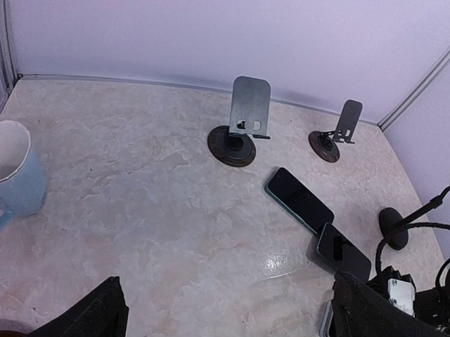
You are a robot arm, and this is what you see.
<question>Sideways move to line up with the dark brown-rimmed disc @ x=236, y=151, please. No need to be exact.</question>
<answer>right: 2cm</answer>
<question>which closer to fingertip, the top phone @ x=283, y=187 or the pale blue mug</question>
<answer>the pale blue mug</answer>
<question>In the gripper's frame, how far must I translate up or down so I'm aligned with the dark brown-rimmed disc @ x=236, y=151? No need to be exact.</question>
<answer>down: 8cm</answer>
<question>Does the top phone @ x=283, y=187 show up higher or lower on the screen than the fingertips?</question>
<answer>higher</answer>
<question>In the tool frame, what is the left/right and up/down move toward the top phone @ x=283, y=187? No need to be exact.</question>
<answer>right: 10cm, down: 13cm</answer>
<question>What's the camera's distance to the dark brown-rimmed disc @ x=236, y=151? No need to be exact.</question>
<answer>44cm</answer>
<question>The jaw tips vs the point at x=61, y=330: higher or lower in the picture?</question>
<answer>higher</answer>
